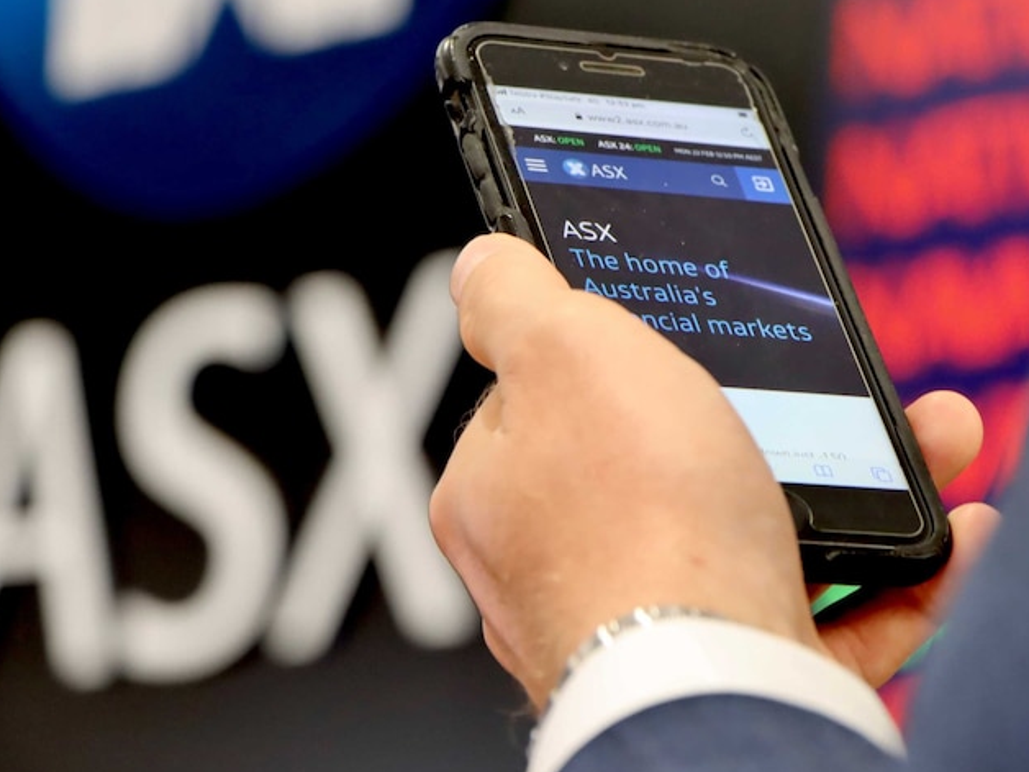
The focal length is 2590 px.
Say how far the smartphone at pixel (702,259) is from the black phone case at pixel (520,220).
Roughly 4 centimetres.
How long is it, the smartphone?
Roughly 15 centimetres.
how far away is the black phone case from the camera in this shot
Roughly 52 centimetres.
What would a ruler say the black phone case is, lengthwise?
Roughly 15 centimetres.
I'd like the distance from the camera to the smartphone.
Roughly 54 centimetres.
